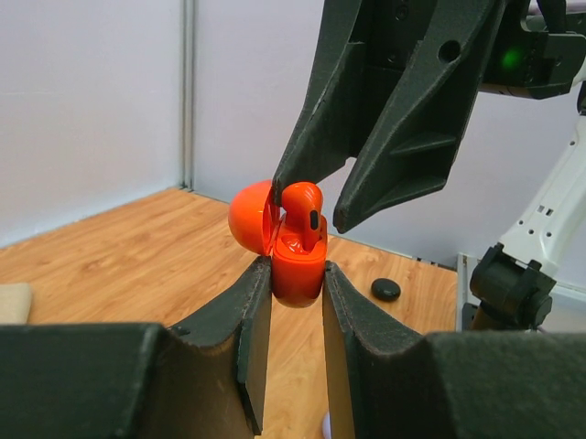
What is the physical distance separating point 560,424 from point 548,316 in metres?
0.76

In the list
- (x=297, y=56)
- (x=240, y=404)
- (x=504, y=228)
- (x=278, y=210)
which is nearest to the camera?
(x=240, y=404)

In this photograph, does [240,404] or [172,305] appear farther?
[172,305]

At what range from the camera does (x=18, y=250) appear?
0.58 m

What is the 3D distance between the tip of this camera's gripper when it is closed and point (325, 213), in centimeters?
74.1

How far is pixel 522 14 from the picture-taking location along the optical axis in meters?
0.23

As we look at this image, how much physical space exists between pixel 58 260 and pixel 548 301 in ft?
2.33

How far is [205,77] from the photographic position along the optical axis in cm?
89.1

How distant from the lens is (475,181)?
0.73 meters

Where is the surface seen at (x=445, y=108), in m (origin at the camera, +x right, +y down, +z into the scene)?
(0.066, -0.052, 0.161)

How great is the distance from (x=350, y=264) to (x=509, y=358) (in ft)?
2.17

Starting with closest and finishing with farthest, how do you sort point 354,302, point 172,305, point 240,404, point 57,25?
1. point 240,404
2. point 354,302
3. point 172,305
4. point 57,25

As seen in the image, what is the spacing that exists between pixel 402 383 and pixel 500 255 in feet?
1.57

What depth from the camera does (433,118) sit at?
16.3 centimetres

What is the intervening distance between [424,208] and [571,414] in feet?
2.63

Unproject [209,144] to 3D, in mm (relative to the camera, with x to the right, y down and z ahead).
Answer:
(-238, -210, 952)

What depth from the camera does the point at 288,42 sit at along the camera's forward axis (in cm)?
78.3

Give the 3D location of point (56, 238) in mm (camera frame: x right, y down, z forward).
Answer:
(-432, 28, 631)

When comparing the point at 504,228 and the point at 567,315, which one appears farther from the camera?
the point at 504,228

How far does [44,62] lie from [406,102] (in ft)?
2.28

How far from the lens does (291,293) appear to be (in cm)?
13.2

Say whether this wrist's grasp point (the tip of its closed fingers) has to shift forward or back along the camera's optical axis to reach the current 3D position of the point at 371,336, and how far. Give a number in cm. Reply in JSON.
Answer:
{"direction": "back", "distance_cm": 7.6}

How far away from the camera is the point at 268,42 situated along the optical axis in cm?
80.0

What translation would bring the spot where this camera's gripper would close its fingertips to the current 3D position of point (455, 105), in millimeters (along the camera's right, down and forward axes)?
(71, -71, 10)

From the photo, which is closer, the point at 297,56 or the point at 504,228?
the point at 504,228

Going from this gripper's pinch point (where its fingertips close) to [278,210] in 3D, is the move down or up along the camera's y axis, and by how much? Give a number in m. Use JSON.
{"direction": "up", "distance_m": 0.023}

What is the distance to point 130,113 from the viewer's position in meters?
0.78
